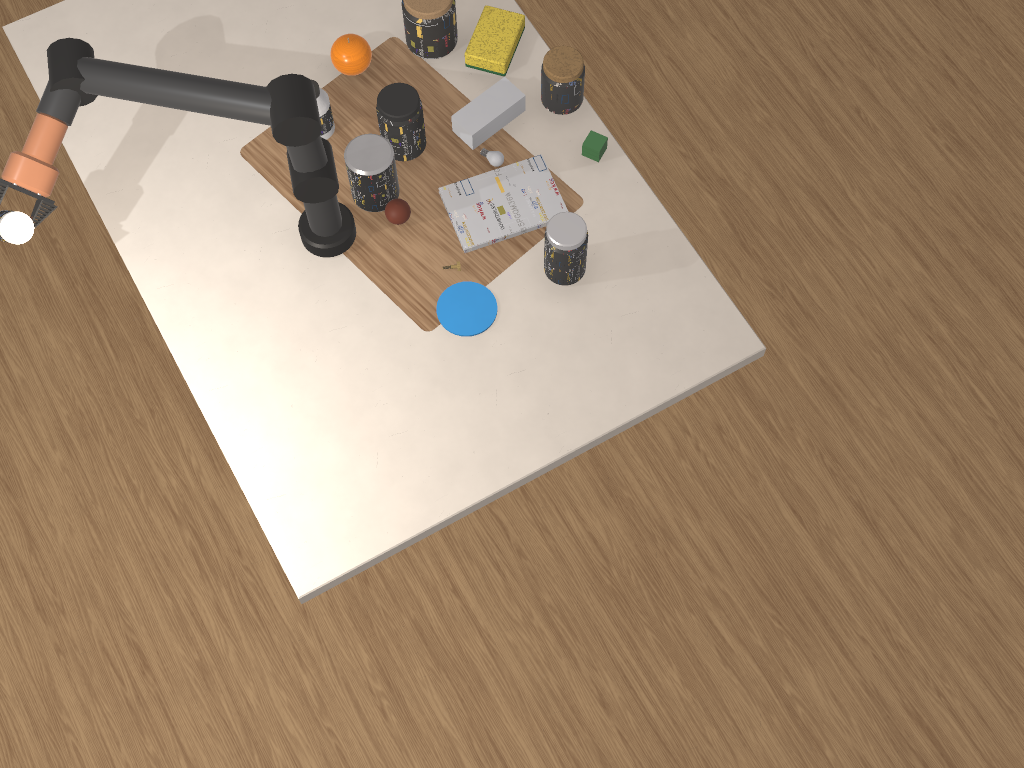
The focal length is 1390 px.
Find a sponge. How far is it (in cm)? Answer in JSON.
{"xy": [494, 40], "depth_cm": 223.7}
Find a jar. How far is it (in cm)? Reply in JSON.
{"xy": [562, 80], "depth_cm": 213.1}
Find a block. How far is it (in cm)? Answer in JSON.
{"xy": [488, 113], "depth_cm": 216.8}
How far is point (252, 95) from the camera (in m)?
1.828
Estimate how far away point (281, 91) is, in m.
1.810
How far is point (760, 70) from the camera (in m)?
3.331
